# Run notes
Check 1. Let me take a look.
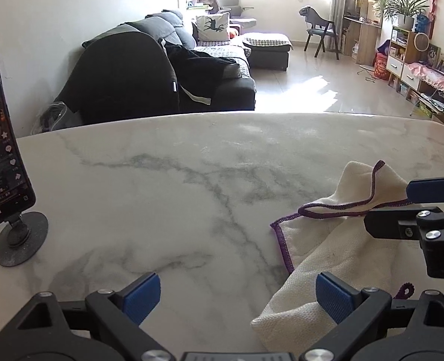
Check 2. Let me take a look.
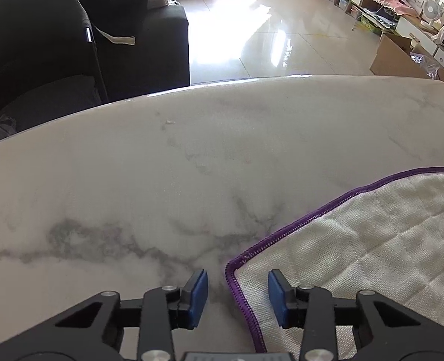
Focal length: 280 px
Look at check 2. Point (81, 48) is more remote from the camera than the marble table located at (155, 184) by 35.4 cm.
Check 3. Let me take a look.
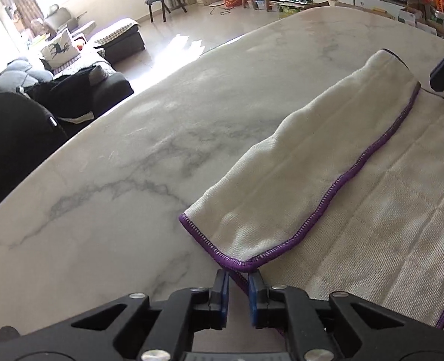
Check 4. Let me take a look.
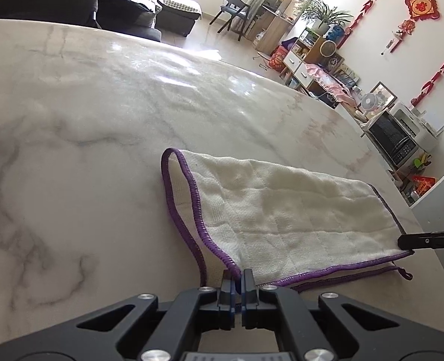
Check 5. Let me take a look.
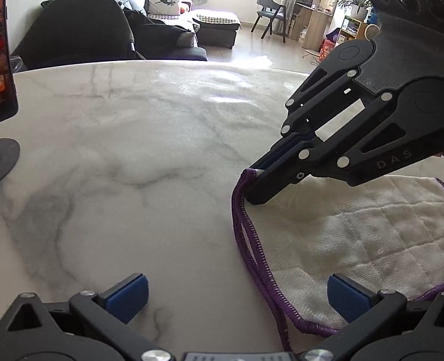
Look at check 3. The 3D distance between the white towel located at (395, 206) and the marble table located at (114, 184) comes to 25.1 cm.
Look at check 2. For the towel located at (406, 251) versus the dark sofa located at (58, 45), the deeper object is the dark sofa.
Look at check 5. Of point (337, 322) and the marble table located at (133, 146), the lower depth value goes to point (337, 322).
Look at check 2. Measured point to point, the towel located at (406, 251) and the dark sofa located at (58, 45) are 84.9 cm apart.
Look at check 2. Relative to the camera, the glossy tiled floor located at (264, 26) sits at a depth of 194.5 cm.
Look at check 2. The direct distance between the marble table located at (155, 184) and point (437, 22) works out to 255.0 cm.
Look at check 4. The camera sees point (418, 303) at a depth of 26.2 cm.
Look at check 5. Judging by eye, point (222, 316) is 15.5 cm from the camera.
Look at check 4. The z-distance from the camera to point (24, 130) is 18.7 cm.
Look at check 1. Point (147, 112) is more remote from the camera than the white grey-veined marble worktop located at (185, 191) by 64.8 cm.
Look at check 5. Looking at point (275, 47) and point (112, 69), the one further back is point (275, 47).
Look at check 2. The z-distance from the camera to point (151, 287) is 16.3 cm.
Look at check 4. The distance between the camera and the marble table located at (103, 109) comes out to 25.0 cm.
